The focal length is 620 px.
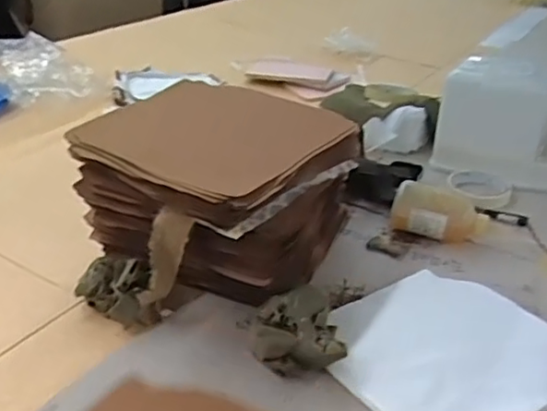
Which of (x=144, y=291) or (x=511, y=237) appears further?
(x=511, y=237)

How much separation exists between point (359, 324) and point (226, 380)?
0.521 feet

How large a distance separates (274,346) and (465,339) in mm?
203

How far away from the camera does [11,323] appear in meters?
0.637

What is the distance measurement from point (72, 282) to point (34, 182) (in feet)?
0.942

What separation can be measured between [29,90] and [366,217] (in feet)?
1.997

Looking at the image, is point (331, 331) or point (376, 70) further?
point (376, 70)

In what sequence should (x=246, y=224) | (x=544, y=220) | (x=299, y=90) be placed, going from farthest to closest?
1. (x=299, y=90)
2. (x=544, y=220)
3. (x=246, y=224)

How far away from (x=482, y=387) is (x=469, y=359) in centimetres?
3.6

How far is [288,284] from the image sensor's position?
66.2cm

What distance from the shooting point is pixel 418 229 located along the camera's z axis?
32.63 inches

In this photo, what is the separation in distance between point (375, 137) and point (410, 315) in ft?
1.385

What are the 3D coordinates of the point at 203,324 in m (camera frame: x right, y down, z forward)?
(-0.074, 0.125, 0.649)

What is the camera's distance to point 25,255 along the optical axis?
73.9cm

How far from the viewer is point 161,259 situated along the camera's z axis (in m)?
0.620

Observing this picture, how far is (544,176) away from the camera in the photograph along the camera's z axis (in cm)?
97.3

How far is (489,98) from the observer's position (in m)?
1.014

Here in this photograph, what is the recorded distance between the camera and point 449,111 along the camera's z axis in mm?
1000

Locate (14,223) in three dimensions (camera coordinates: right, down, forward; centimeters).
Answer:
(-33.3, 2.4, 79.2)

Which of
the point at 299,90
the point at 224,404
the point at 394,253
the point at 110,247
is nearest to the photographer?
the point at 224,404

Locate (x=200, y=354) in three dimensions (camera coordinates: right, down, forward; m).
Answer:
(-0.072, 0.146, 0.606)

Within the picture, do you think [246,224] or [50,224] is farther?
[50,224]

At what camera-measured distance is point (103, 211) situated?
0.661m
